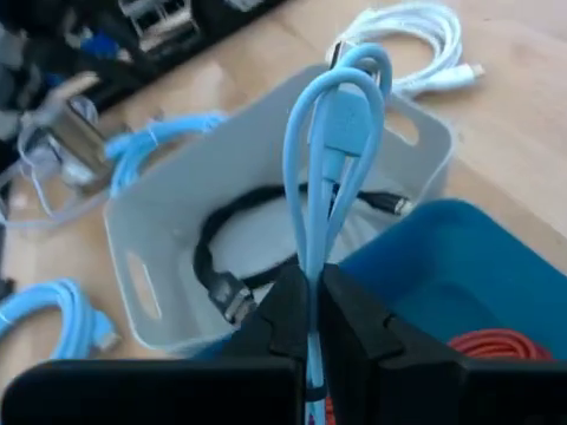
the surface at (409, 300) to the surface at (353, 331) straight line ... 7 in.
est. distance the surface at (89, 182) to the surface at (182, 387) ... 17 in.
3D distance between the surface at (519, 180) and the surface at (453, 223) ... 4 in.
